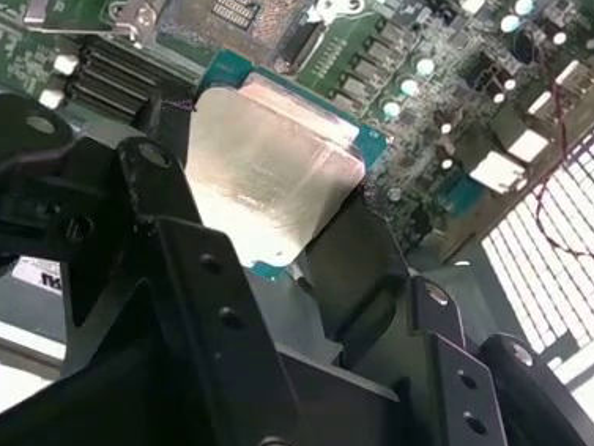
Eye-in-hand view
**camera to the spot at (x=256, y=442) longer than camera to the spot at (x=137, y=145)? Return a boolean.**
False

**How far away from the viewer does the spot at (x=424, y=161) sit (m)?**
0.346

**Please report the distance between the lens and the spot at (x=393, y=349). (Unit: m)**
0.110

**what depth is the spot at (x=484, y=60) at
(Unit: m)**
0.312

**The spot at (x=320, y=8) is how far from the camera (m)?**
0.283

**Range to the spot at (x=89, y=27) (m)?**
0.284

